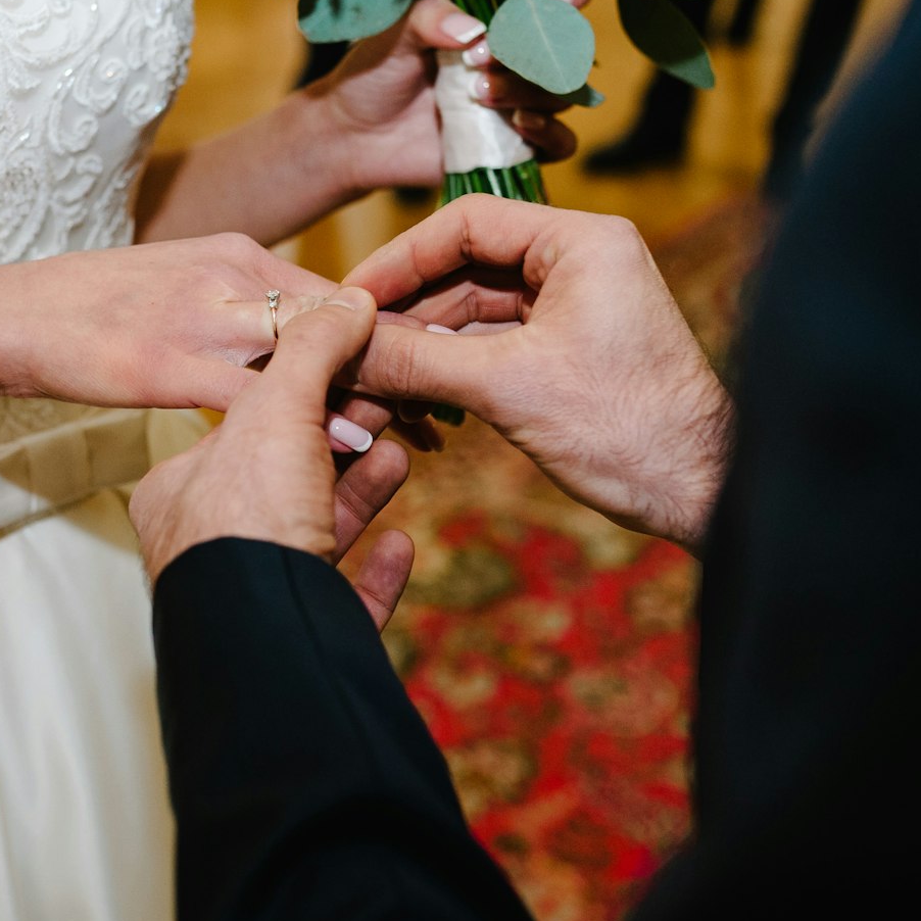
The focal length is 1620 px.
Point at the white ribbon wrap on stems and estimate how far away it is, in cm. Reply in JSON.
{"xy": [472, 122], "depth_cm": 84.7}
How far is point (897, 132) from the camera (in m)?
0.387
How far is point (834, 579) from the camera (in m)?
0.398
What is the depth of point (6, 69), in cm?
79.5
